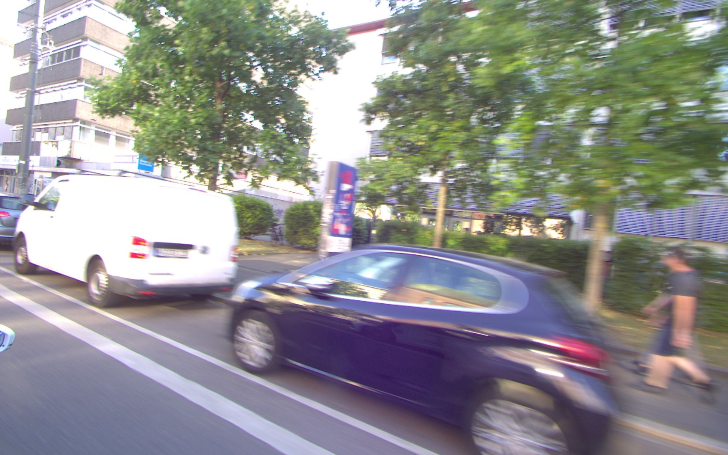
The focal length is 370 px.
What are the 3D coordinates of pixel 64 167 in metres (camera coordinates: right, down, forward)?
(-23.51, -5.31, 29.22)

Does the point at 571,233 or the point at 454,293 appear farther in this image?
the point at 571,233

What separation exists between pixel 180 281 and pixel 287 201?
28013mm

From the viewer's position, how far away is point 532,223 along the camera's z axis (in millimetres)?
17775

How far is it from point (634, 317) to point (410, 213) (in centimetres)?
687

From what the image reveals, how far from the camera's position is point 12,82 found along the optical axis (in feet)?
115

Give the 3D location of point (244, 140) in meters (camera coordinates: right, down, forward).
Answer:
(-4.30, -3.33, 13.26)

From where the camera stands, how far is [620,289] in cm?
908

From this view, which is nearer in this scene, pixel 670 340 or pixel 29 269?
pixel 670 340

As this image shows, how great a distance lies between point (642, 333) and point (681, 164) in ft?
10.7

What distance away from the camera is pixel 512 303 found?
2.62m

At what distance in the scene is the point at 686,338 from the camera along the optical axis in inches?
169

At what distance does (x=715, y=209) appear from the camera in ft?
55.2

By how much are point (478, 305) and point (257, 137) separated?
10.4 m

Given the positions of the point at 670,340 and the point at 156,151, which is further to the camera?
the point at 156,151

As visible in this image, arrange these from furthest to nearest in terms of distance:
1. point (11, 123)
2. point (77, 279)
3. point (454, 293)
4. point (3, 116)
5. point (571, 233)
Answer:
point (3, 116), point (11, 123), point (571, 233), point (77, 279), point (454, 293)

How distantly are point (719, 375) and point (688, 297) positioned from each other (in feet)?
7.26

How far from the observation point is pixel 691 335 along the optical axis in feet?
13.9

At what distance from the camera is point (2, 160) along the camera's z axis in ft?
110

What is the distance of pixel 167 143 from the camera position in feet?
35.5

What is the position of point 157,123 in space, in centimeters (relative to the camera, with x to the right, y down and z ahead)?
(-593, -313, 1064)

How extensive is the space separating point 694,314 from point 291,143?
44.4ft

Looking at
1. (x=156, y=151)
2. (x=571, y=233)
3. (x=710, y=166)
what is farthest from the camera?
(x=571, y=233)
